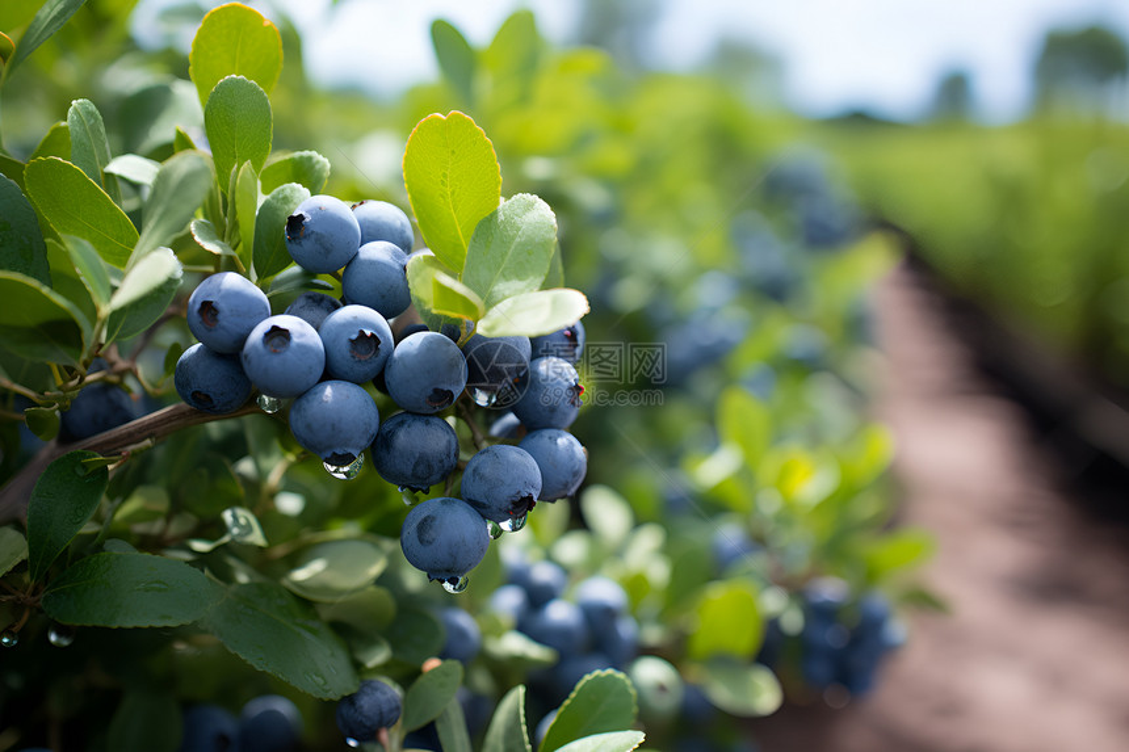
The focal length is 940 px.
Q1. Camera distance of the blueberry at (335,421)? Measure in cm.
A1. 16.1 cm

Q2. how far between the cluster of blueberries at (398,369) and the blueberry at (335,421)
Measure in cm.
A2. 1.4 cm

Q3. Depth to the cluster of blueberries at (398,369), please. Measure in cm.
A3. 16.4 cm

